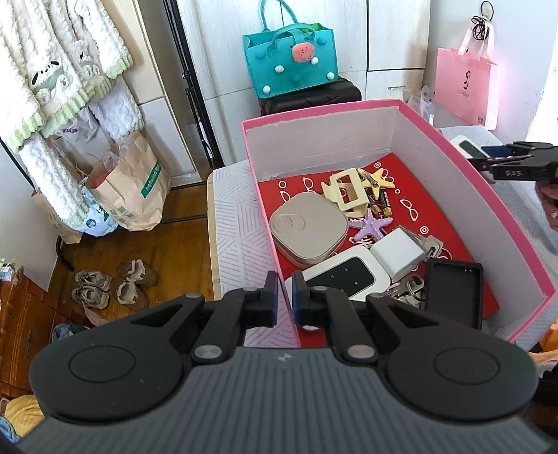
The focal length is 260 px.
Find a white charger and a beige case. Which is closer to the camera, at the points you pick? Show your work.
White charger: pixel (398, 254), depth ≈ 23.3 cm
Beige case: pixel (309, 227), depth ≈ 26.2 cm
Comparison: 23.3 < 26.2
Closer: white charger
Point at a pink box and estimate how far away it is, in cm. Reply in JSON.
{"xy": [351, 134], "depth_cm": 30.8}
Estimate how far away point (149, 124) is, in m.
1.039
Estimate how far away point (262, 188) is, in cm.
31.6
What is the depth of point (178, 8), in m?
0.620
